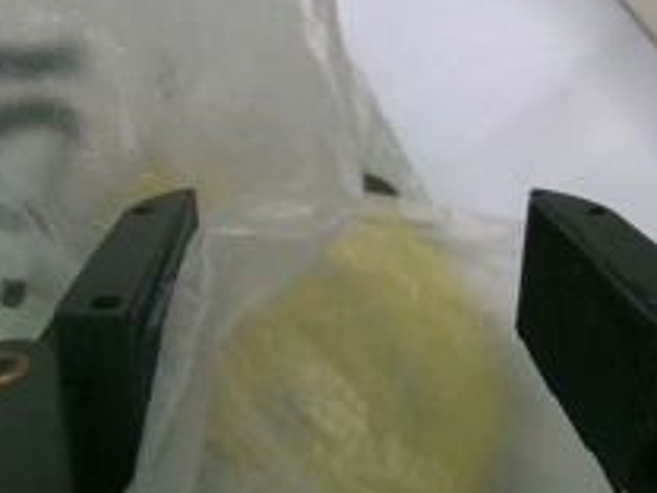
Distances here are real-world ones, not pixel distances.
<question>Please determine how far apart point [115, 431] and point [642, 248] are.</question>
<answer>Around 0.065 m.</answer>
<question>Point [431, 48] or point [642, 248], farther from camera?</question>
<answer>Point [431, 48] is farther.</answer>
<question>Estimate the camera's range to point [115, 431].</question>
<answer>About 0.073 m from the camera.</answer>
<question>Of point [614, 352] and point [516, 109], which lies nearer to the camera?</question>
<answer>Point [614, 352], I think.</answer>
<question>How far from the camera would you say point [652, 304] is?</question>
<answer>Close to 0.076 m.</answer>
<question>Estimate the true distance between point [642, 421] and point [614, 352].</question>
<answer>I'd say 0.008 m.</answer>
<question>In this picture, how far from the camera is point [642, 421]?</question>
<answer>0.077 m, roughly.</answer>
